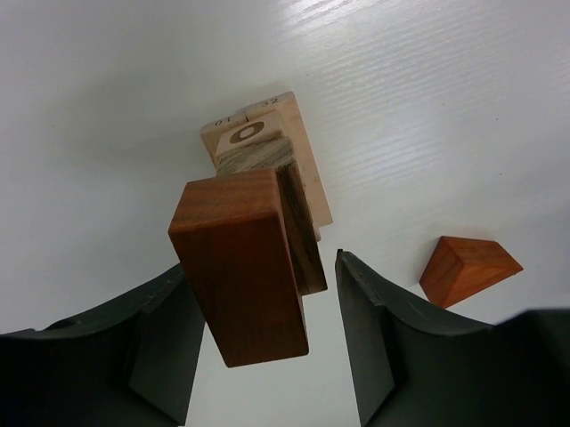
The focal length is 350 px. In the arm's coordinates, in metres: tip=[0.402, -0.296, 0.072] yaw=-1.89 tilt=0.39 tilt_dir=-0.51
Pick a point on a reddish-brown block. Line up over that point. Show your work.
Reddish-brown block: at (464, 266)
Spot straight below the gripper: (272, 257)
Gap right in the picture ≈ 0.114 m
Gap up in the picture ≈ -0.037 m
Picture right, in the arm's axes = (cos(yaw), sin(yaw)) = (cos(-1.89), sin(-1.89)) = (-0.314, -0.949)
Picture up, in the arm's axes = (-sin(yaw), cos(yaw)) = (0.949, -0.314)
Move = gap right × picture right + gap up × picture up = 0.114 × (-0.314, -0.949) + (-0.037) × (0.949, -0.314) = (-0.071, -0.097) m
Target = tip + move = (0.402, -0.296) + (-0.071, -0.097) = (0.331, -0.393) m
Distance to move = √((-0.071)² + (-0.097)²) = 0.120 m
Lined up before moving (within 0.02 m)? 0.120 ≥ 0.02, so no
